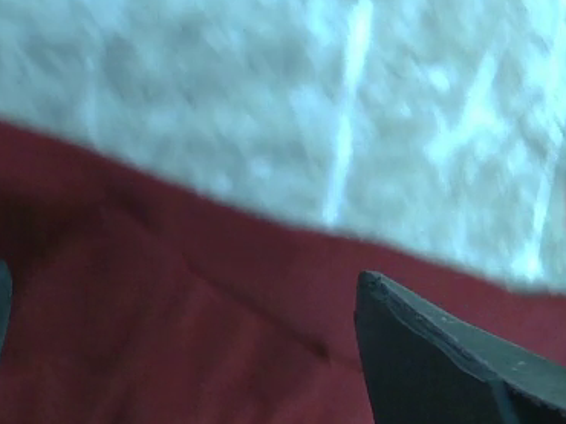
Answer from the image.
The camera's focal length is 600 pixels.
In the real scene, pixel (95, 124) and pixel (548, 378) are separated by 134 mm, point to point.
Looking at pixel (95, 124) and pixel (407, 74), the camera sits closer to pixel (95, 124).
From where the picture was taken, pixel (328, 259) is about 225 mm away.
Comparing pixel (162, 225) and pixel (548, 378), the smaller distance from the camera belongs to pixel (548, 378).
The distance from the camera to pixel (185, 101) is 185 mm.
